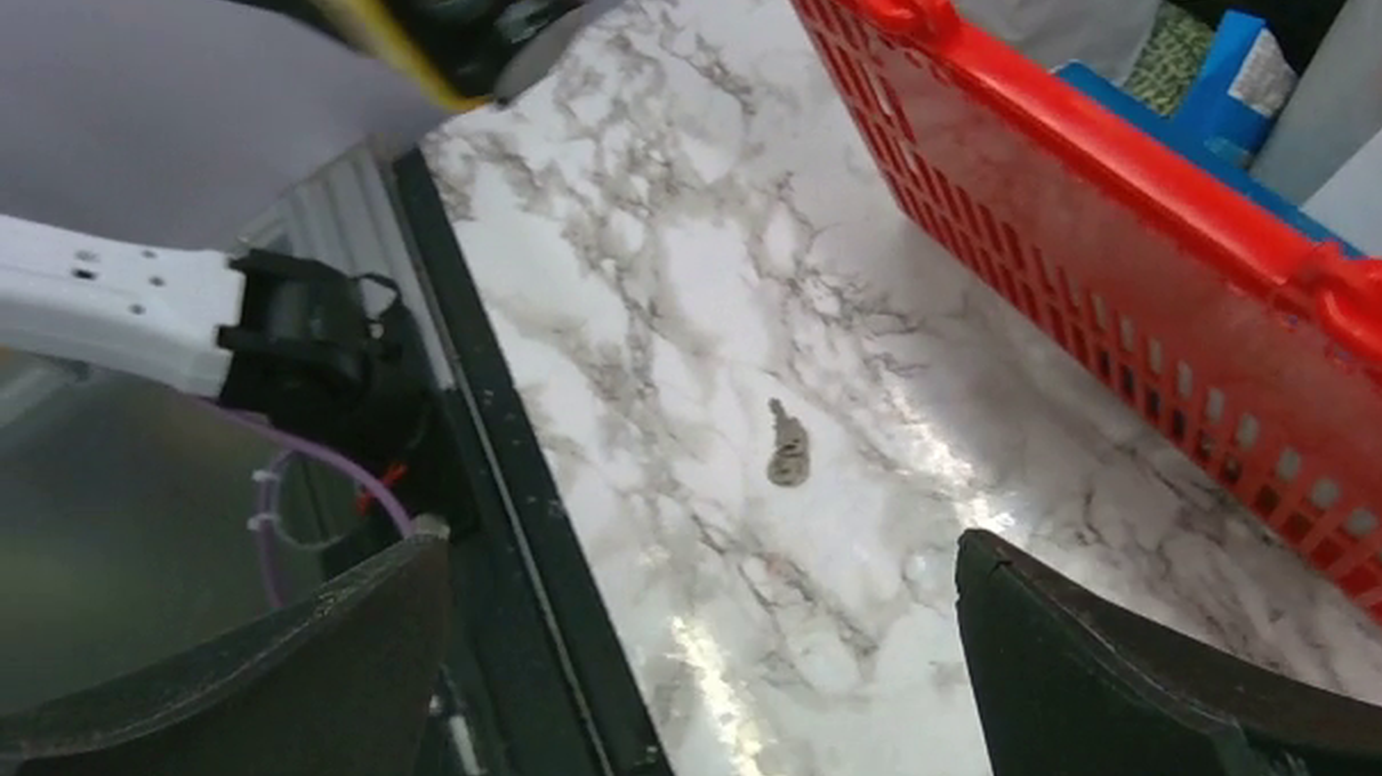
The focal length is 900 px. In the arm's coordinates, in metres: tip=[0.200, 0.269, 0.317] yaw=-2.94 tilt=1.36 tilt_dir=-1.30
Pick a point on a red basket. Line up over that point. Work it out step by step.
Red basket: pixel (1291, 361)
Going straight down, the gripper lands at: (941, 761)
Gap right in the image ≈ 0.132 m
Gap up in the image ≈ 0.082 m
Image right, in the arm's axes = (cos(yaw), sin(yaw)) = (cos(-2.94), sin(-2.94)) = (-0.980, -0.200)
Image up, in the arm's axes = (-sin(yaw), cos(yaw)) = (0.200, -0.980)
Move = gap right × image right + gap up × image up = 0.132 × (-0.980, -0.200) + 0.082 × (0.200, -0.980) = (-0.113, -0.107) m
Goal = tip + move = (0.200, 0.269) + (-0.113, -0.107) = (0.087, 0.162) m
Length of the move = √((-0.113)² + (-0.107)²) = 0.156 m
Already lined up (within 0.02 m)? 0.156 ≥ 0.02, so no
